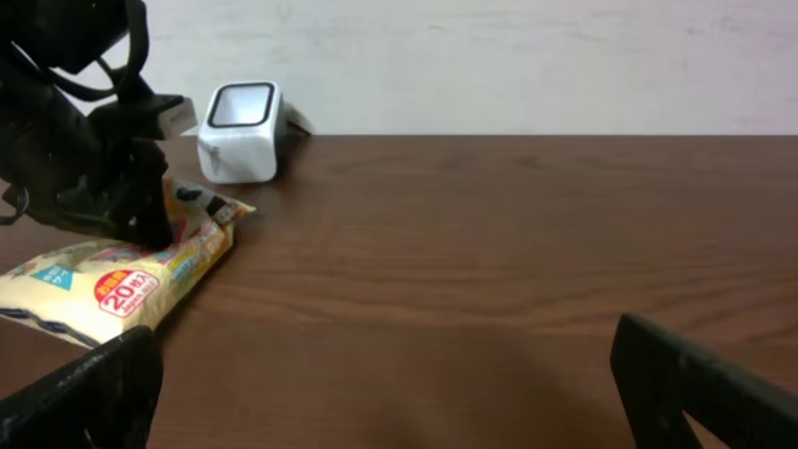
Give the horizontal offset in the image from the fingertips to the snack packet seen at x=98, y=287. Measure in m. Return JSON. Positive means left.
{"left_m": 0.19}
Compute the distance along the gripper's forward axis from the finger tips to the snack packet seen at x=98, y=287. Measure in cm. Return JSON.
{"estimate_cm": 18}
